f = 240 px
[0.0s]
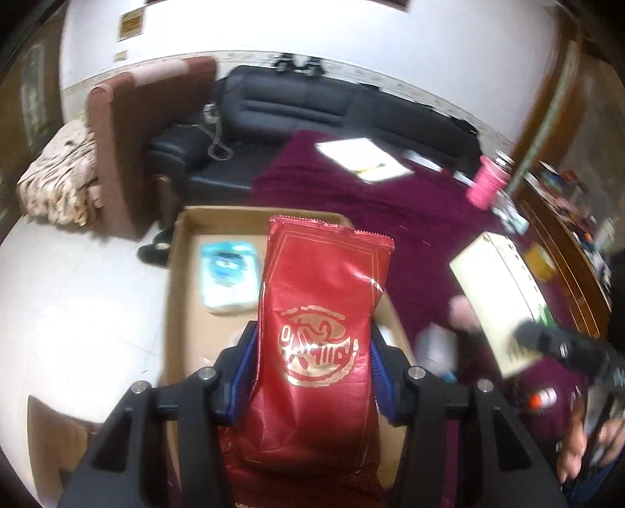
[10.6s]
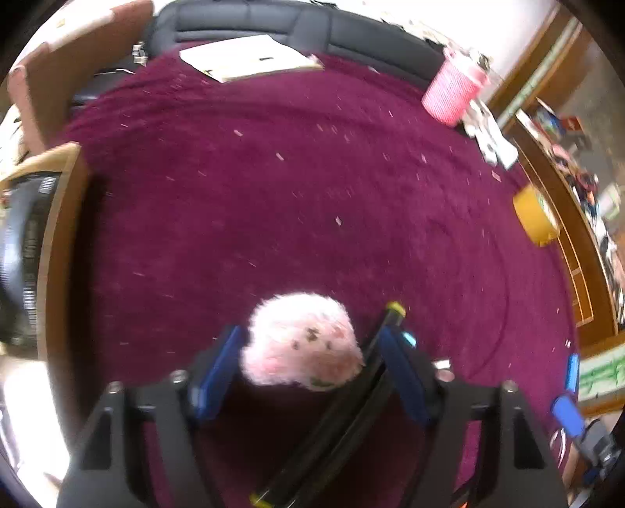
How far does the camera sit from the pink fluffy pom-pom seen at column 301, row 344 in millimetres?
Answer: 104 millimeters or so.
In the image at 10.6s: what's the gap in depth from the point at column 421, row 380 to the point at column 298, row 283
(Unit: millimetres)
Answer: It's 76 millimeters deeper.
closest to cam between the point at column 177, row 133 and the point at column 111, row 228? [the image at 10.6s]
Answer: Should be the point at column 111, row 228.
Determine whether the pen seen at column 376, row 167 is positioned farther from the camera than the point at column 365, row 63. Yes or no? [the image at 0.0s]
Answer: No
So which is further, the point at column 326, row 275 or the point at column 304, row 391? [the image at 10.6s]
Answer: The point at column 326, row 275 is further away.
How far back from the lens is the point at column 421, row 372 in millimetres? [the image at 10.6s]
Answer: Roughly 74 millimeters from the viewpoint.
